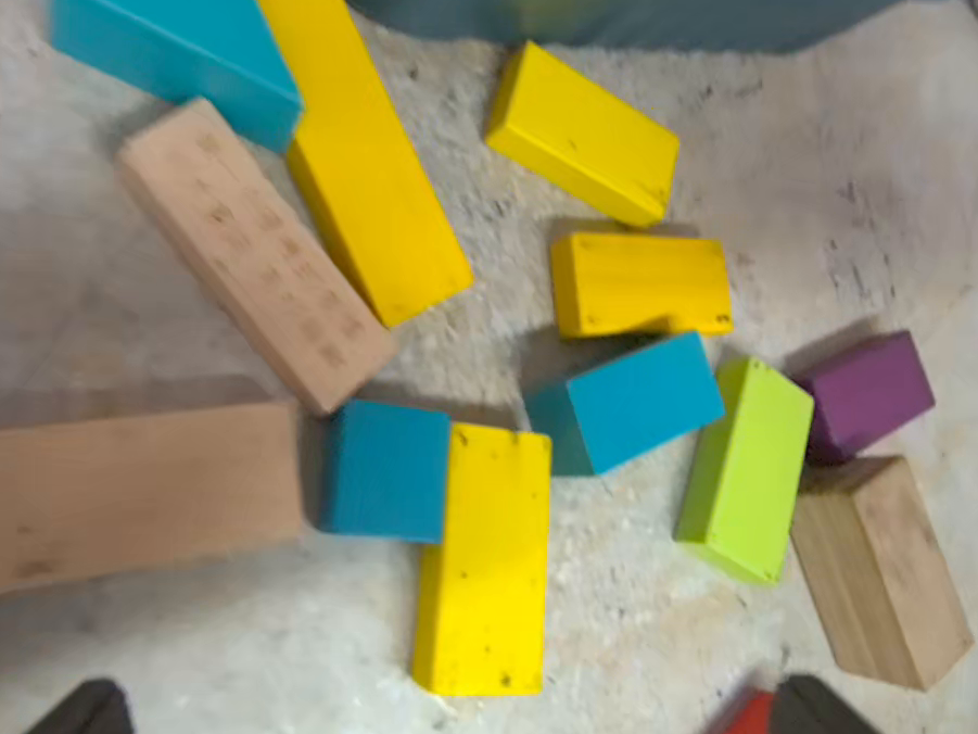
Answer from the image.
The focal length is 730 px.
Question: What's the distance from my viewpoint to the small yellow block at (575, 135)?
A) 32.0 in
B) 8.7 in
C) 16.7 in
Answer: B

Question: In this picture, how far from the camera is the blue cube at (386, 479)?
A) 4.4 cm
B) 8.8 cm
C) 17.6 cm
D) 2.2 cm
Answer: C

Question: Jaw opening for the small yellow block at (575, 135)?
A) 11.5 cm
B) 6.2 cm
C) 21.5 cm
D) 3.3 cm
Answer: D

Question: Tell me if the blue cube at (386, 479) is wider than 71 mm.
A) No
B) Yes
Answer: A

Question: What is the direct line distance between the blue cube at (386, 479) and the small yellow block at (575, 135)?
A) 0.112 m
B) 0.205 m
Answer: A

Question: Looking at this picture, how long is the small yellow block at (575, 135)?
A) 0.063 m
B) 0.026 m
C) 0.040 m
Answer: A

